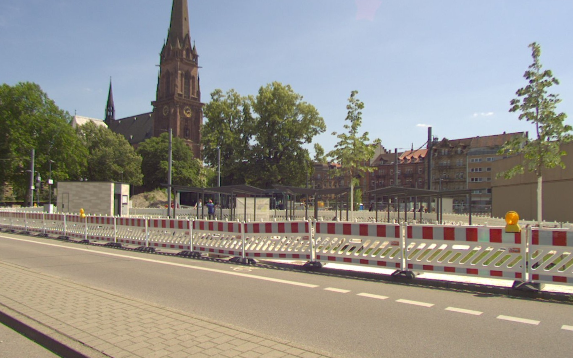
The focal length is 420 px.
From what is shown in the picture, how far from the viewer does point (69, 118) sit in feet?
230

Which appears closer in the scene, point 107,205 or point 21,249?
point 21,249

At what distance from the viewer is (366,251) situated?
612 inches

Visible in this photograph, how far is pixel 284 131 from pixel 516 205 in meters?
43.3

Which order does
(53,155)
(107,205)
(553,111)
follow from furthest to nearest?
(53,155) > (107,205) > (553,111)

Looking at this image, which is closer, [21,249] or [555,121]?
[555,121]

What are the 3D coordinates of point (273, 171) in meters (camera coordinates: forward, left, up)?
(62.05, 1.96, 1.09)

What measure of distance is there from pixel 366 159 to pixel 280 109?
157 feet

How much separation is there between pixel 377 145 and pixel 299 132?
54971 mm

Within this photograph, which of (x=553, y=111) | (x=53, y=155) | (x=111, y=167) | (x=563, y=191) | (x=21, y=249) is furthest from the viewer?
(x=111, y=167)

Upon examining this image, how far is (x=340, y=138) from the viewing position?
53.7 ft

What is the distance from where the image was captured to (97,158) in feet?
238

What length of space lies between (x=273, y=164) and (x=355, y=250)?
160 feet

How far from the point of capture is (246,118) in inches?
2867

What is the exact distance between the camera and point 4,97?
6545 cm

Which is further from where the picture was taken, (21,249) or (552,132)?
(21,249)

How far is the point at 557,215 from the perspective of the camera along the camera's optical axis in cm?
2176

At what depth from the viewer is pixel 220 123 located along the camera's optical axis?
6853cm

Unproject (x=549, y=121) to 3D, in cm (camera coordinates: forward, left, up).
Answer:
(1151, -691, 145)

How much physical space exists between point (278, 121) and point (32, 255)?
51.6m

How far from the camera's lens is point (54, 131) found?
64608 millimetres

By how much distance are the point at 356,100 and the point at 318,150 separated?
5125cm

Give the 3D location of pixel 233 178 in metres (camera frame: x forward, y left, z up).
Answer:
(63.56, 8.14, 0.13)
